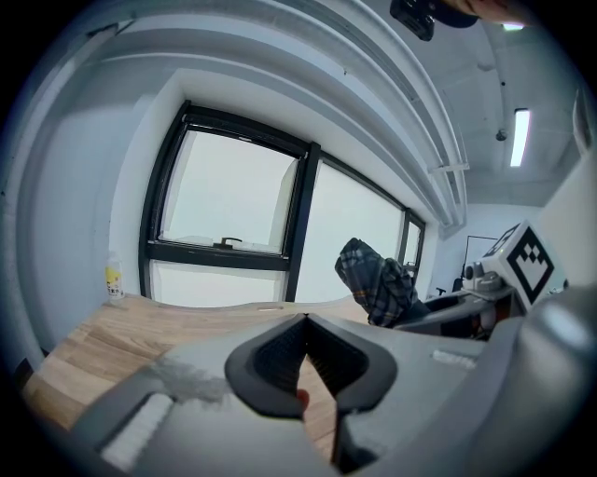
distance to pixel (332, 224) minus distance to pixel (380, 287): 38.2in
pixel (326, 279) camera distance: 44.1in
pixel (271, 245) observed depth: 36.7in
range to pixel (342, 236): 45.9in
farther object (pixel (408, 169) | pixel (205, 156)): Pixel (408, 169)
